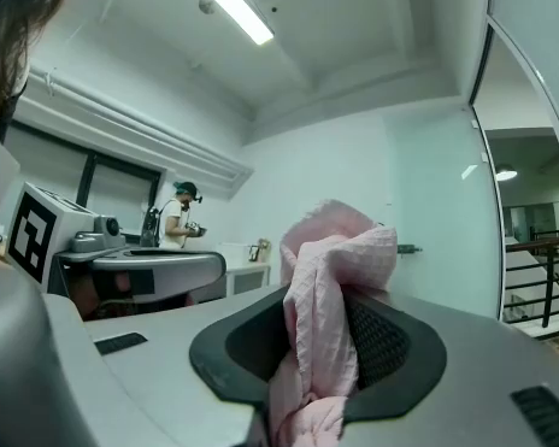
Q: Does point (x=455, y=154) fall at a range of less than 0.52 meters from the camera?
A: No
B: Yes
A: A
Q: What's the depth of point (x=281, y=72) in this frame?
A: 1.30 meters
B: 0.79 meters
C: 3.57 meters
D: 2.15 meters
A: D
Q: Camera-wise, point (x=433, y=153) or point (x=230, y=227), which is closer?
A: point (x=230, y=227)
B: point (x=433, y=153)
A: B
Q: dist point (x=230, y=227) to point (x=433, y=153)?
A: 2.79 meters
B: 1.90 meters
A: A
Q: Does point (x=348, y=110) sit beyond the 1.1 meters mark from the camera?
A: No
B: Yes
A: B
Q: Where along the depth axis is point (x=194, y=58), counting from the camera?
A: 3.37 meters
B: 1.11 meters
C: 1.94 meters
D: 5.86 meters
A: C
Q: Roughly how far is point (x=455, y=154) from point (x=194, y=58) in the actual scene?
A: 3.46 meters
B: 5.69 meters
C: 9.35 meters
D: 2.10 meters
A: A
